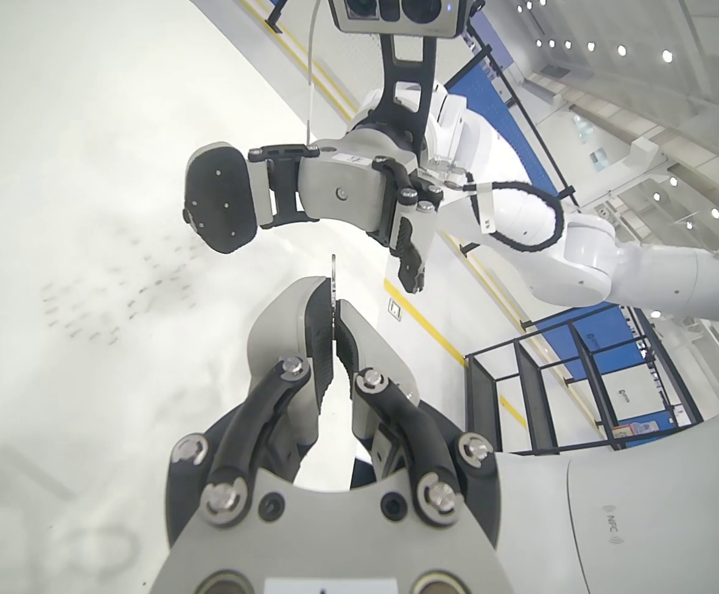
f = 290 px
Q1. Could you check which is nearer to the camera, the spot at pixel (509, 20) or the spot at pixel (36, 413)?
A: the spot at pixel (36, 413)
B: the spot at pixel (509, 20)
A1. A

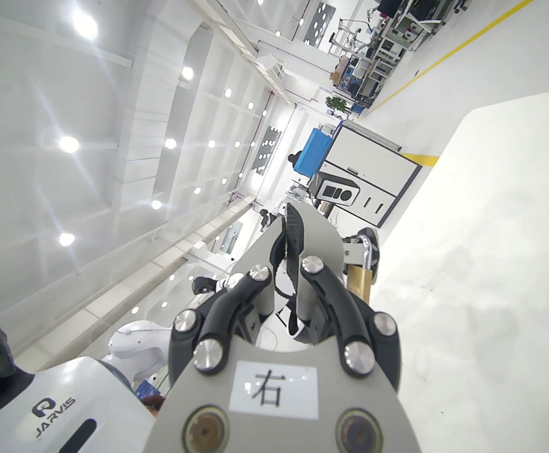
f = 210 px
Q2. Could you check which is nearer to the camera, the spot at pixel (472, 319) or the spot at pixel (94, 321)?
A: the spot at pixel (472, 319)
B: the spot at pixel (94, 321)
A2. A

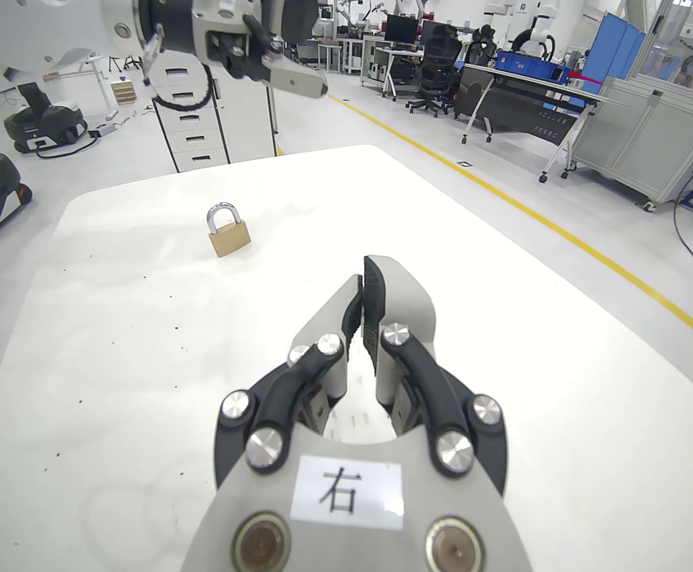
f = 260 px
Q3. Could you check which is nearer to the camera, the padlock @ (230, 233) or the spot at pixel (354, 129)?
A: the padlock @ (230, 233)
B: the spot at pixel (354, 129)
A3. A

